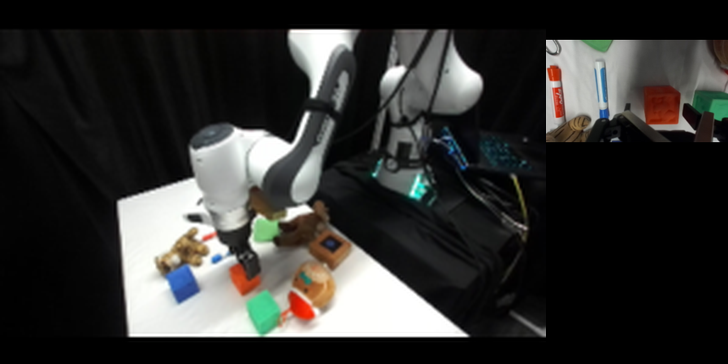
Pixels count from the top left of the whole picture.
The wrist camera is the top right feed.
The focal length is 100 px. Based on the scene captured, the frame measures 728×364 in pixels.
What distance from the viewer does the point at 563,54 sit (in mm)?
189

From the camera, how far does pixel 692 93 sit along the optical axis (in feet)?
0.68

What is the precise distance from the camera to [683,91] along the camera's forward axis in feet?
0.67

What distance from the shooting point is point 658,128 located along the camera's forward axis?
0.23 meters

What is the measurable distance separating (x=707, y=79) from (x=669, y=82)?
0.08 metres

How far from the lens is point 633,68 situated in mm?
194

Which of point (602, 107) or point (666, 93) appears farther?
point (602, 107)

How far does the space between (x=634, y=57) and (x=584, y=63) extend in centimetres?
9.8

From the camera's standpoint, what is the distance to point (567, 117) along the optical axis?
0.739 feet

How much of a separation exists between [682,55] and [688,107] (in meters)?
0.11

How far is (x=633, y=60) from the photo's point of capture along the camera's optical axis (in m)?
0.19

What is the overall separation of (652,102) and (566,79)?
0.591 feet

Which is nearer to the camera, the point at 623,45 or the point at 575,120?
the point at 623,45

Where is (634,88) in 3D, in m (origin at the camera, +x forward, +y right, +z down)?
(0.204, -0.007, -0.009)

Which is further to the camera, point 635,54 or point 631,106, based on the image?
point 631,106

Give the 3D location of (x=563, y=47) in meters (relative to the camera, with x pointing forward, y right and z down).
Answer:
(0.185, -0.139, -0.085)

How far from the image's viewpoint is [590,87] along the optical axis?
20.5cm
